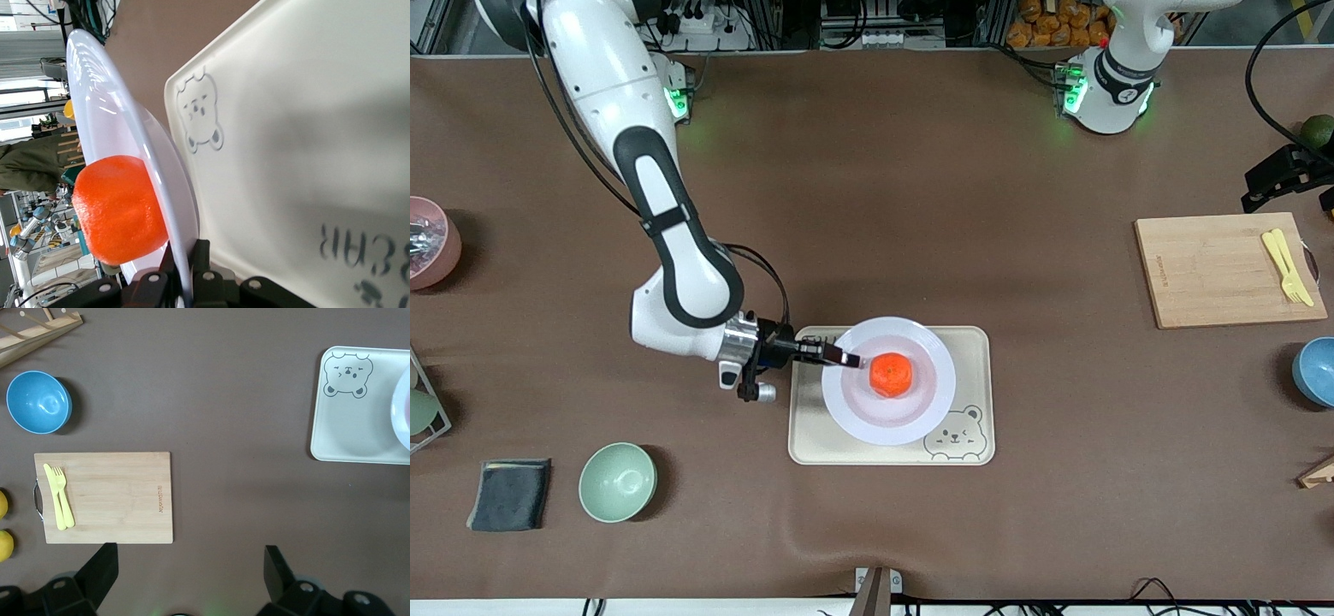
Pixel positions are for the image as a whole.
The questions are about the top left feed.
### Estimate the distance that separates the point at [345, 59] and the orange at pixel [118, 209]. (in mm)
approximately 165 mm

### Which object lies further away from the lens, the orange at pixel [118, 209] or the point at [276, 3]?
the point at [276, 3]

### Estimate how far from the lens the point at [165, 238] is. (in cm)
approximately 16.3 cm

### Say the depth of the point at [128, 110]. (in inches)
approximately 4.8 in

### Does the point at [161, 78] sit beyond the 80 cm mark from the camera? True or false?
false

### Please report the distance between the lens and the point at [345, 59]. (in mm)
approximately 172 mm

